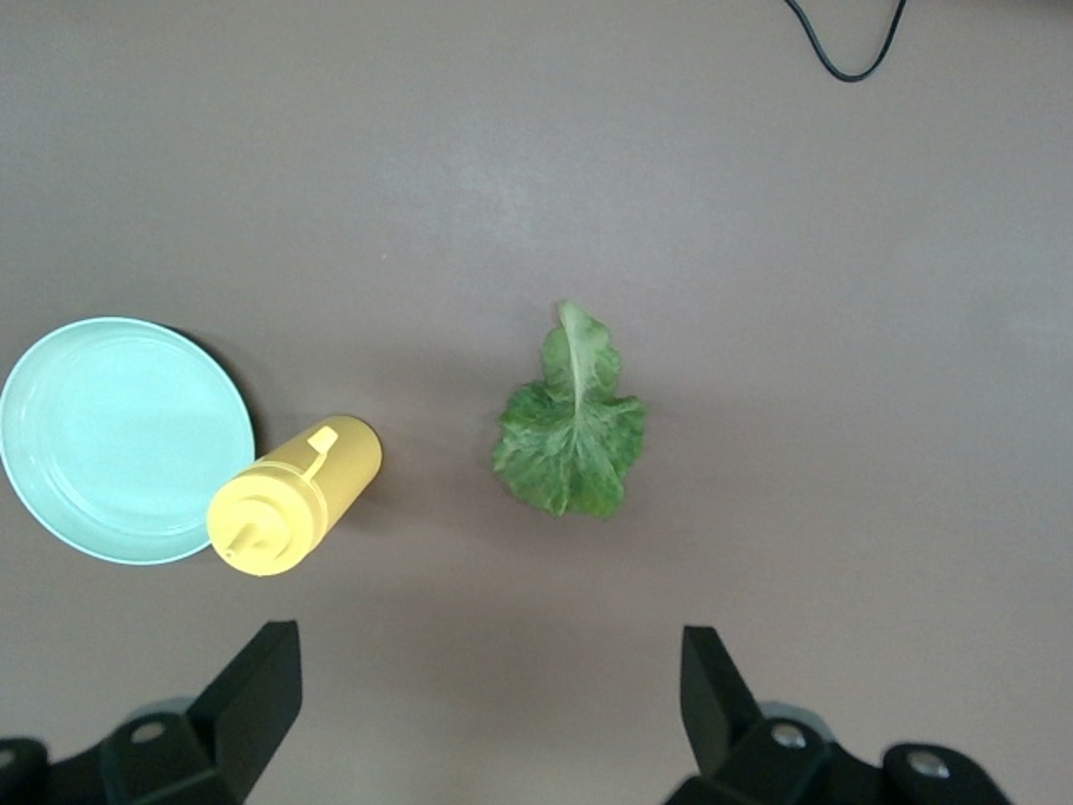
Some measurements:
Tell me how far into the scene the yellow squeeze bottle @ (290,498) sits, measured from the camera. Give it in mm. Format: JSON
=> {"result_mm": 365}
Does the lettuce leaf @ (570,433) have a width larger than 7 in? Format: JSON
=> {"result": false}
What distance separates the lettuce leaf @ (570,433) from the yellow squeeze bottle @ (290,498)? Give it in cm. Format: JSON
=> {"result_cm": 22.1}
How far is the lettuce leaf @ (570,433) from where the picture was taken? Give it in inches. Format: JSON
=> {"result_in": 20.1}
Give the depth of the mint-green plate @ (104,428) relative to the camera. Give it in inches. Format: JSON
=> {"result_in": 20.3}
